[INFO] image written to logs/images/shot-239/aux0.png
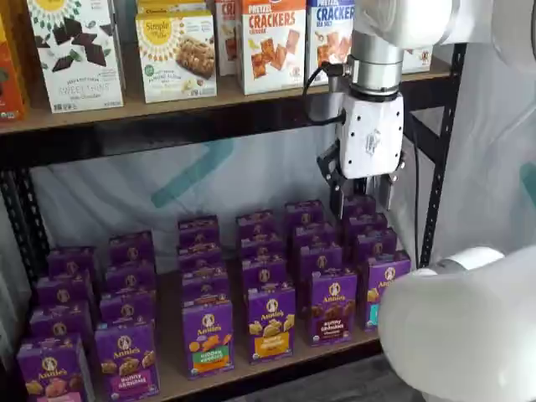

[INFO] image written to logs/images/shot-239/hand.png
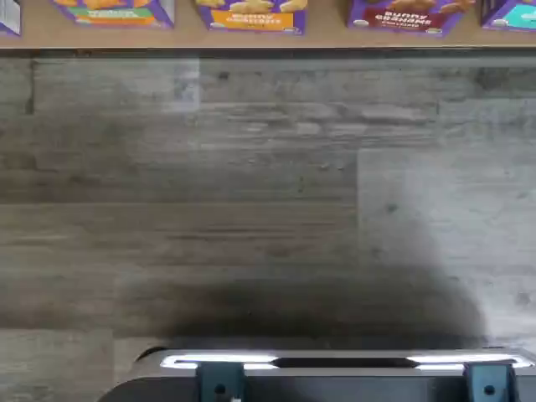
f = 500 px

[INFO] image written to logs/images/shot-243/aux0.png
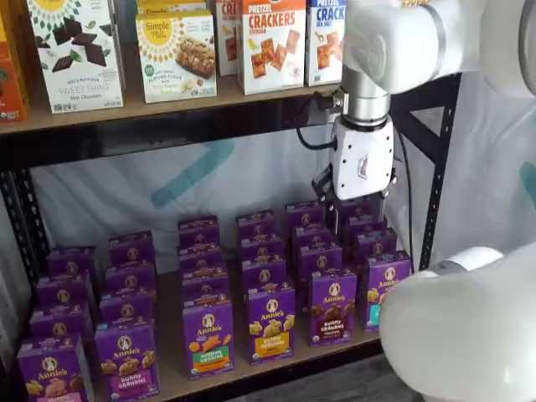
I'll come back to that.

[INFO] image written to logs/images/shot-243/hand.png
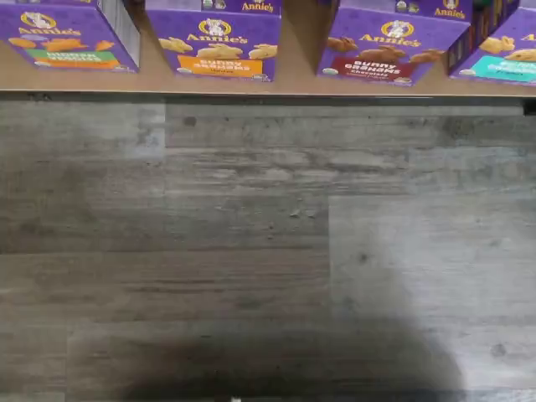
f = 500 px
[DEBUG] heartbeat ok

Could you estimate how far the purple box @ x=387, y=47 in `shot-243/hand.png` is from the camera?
59.1 cm
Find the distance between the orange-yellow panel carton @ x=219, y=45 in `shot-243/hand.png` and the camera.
58.0 cm
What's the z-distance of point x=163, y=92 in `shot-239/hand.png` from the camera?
79.7 cm
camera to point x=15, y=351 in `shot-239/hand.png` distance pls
80.4 cm
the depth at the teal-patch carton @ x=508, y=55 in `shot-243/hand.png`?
62.5 cm
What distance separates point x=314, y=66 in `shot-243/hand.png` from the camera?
71.4 cm
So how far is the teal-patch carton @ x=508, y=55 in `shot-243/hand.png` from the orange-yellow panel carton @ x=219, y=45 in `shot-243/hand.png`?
35.4 cm
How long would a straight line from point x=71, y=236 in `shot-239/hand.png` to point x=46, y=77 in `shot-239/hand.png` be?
25.3 cm
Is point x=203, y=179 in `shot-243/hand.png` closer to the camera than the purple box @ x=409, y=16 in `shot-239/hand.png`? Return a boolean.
false
